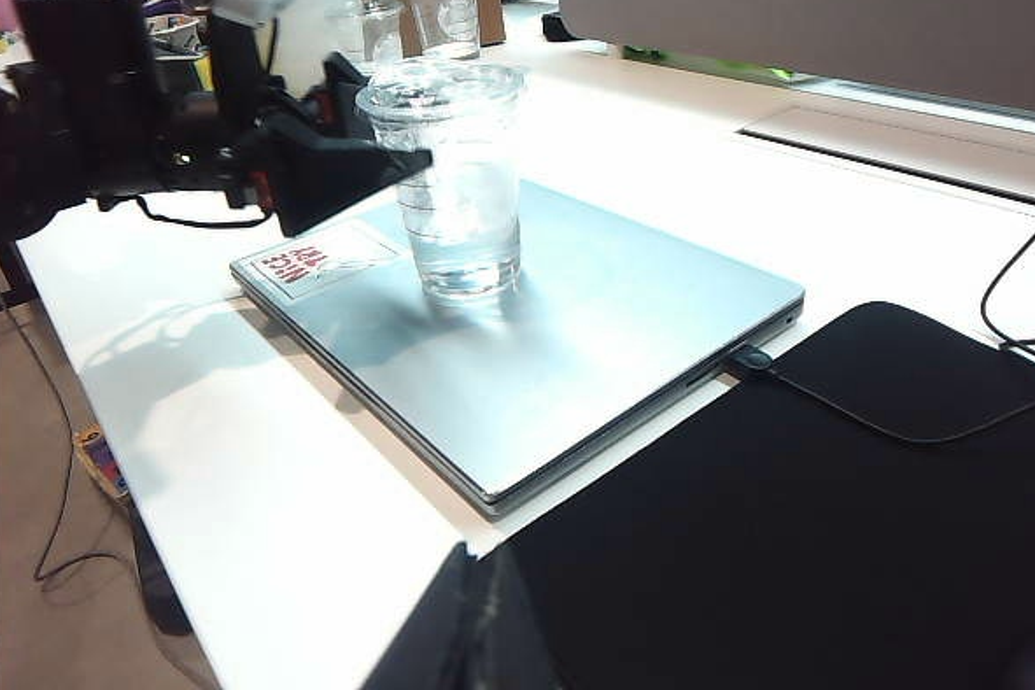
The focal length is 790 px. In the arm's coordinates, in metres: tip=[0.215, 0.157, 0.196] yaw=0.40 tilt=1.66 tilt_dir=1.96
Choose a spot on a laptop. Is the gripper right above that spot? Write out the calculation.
Laptop: pixel (506, 391)
Spot straight below the gripper: below the picture
Offset right in the picture ≈ -0.031 m
Offset up in the picture ≈ 0.254 m
Picture right, in the arm's axes = (cos(yaw), sin(yaw)) = (cos(0.40), sin(0.40)) = (0.921, 0.389)
Picture up, in the arm's axes = (-sin(yaw), cos(yaw)) = (-0.389, 0.921)
Move = offset right · picture right + offset up · picture up = -0.031 · (0.921, 0.389) + 0.254 · (-0.389, 0.921) = (-0.127, 0.222) m
Goal = tip + move = (0.215, 0.157) + (-0.127, 0.222) = (0.088, 0.379) m
Length of the move = √((-0.127)² + 0.222²) = 0.256 m
Lined up (within 0.02 m)? 0.256 ≥ 0.02, so no
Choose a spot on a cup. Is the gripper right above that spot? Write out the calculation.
Cup: pixel (452, 111)
Spot straight below the gripper: below the picture
Offset right in the picture ≈ -0.053 m
Offset up in the picture ≈ 0.333 m
Picture right, in the arm's axes = (cos(yaw), sin(yaw)) = (cos(0.40), sin(0.40)) = (0.921, 0.389)
Picture up, in the arm's axes = (-sin(yaw), cos(yaw)) = (-0.389, 0.921)
Move = offset right · picture right + offset up · picture up = -0.053 · (0.921, 0.389) + 0.333 · (-0.389, 0.921) = (-0.178, 0.286) m
Goal = tip + move = (0.215, 0.157) + (-0.178, 0.286) = (0.037, 0.443) m
Length of the move = √((-0.178)² + 0.286²) = 0.337 m
Lined up (within 0.02 m)? 0.337 ≥ 0.02, so no
